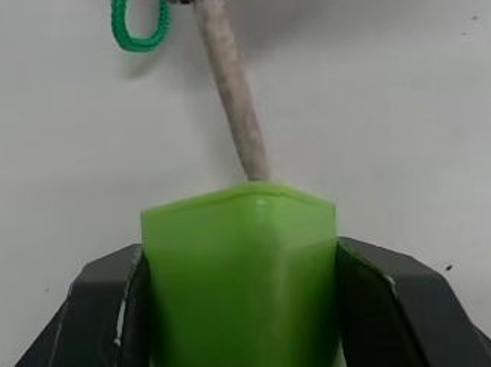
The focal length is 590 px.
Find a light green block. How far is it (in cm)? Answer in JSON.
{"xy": [241, 291], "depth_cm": 8.1}
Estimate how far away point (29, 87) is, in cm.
10.9
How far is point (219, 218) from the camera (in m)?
0.083
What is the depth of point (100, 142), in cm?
10.6
